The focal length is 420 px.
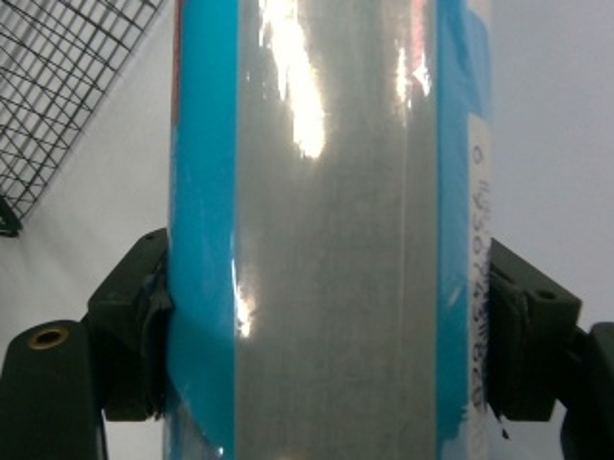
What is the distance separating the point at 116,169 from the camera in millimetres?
210

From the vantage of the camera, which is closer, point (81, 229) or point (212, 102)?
point (212, 102)

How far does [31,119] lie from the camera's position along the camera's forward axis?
24.1 centimetres

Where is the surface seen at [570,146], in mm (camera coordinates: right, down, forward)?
(82, -26, 136)

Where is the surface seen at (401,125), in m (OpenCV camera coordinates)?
(0.012, -0.014, 0.055)

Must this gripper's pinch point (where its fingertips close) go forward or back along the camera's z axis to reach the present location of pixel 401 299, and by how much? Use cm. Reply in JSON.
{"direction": "back", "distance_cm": 5.7}

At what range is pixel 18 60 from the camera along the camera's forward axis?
0.25 meters

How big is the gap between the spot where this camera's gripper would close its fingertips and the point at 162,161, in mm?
118

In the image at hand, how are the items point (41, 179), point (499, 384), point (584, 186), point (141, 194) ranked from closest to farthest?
point (499, 384), point (584, 186), point (141, 194), point (41, 179)

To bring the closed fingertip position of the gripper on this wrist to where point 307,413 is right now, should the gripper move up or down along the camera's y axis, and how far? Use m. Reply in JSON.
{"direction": "down", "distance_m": 0.017}

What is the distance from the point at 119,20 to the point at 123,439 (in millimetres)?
218

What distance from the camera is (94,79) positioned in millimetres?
224

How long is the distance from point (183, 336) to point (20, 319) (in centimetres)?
22.2

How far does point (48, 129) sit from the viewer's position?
0.23 m

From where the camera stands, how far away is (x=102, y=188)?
0.21m

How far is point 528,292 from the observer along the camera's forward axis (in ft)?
0.23

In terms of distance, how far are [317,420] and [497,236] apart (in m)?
0.11

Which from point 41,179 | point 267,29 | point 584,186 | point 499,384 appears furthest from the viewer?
point 41,179

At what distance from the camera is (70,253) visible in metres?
0.21

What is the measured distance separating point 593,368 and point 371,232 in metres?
0.04

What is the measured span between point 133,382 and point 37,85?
0.823 ft

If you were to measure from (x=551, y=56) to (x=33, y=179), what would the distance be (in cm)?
25.9

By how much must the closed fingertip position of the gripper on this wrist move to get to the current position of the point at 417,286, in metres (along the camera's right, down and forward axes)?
(0.014, 0.001, -0.056)

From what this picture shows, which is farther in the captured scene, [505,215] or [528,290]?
[505,215]

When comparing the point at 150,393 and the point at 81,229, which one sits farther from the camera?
the point at 81,229

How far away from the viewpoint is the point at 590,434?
0.06m

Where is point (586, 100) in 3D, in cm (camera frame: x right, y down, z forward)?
(8.7, -4.0, 13.6)
